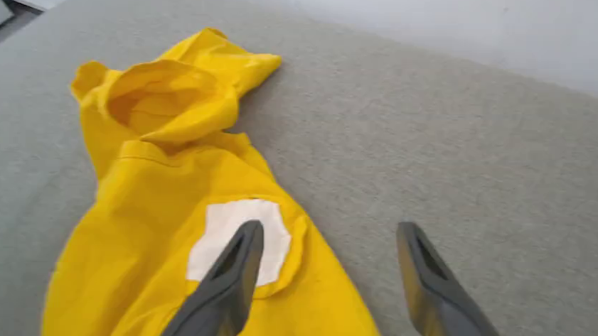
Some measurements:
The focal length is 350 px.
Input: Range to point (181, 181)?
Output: 239 mm
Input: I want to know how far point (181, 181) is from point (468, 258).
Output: 189 mm
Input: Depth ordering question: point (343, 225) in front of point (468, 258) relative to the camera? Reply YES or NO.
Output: NO
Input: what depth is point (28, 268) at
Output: 293 mm
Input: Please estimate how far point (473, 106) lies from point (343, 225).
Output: 152 mm
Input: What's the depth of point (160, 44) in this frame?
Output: 442 mm
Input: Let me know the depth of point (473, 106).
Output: 281 mm
